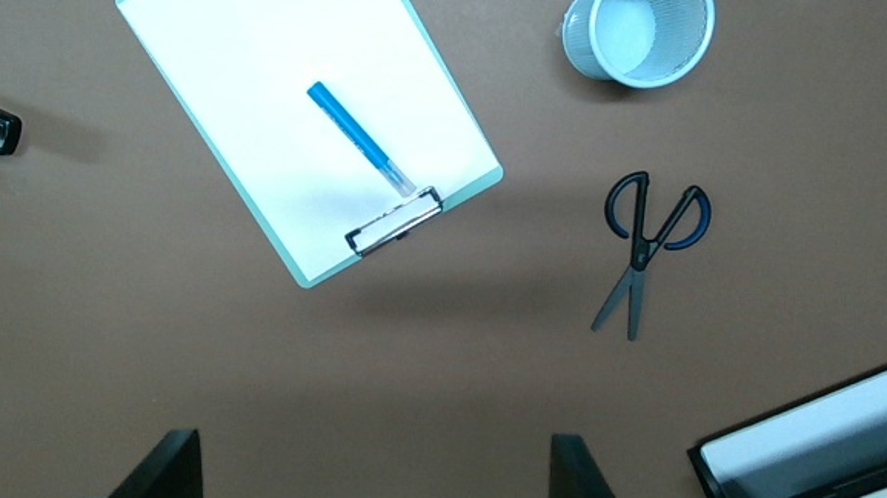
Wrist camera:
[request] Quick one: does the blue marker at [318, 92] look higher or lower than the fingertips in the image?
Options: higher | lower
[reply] higher
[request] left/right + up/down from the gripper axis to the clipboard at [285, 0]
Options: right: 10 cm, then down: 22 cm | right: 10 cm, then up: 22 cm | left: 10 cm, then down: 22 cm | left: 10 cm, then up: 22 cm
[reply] left: 10 cm, then up: 22 cm
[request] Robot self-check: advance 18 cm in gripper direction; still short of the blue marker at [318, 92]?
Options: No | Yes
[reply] Yes
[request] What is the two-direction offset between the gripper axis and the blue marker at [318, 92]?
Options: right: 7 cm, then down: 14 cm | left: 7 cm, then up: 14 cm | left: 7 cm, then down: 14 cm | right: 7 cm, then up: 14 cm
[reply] left: 7 cm, then up: 14 cm
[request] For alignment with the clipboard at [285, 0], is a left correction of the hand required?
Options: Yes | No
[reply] Yes
